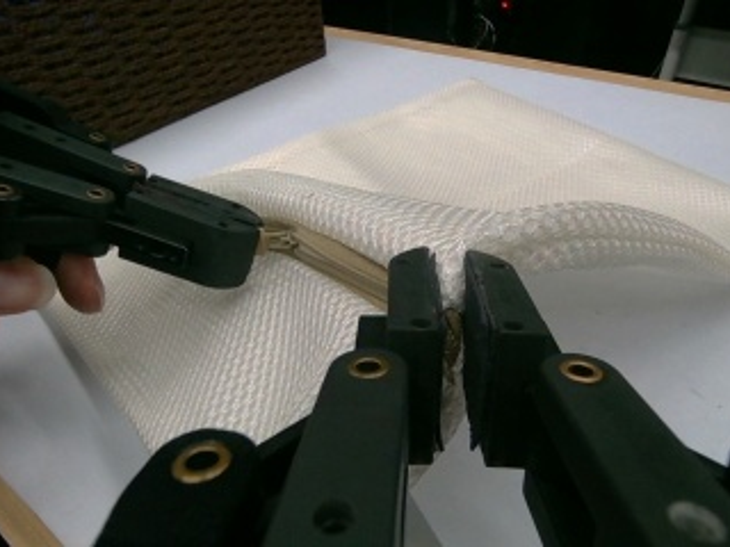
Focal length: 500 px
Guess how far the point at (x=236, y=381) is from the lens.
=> approximately 18.9 centimeters
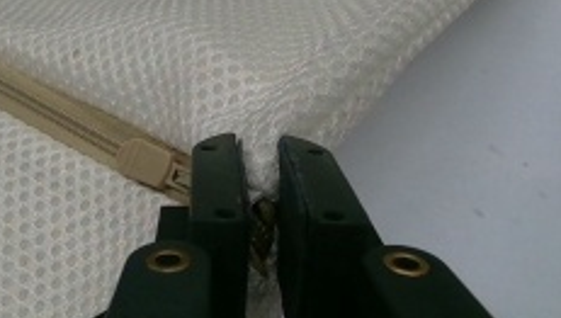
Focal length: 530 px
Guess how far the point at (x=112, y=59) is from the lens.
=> approximately 16.0 centimeters
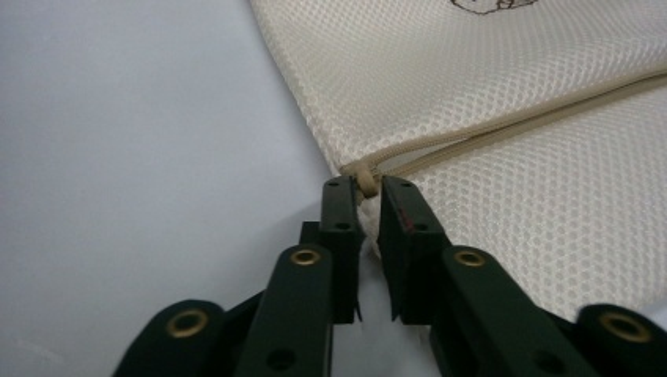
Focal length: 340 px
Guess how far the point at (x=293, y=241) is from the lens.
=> approximately 12.2 centimeters
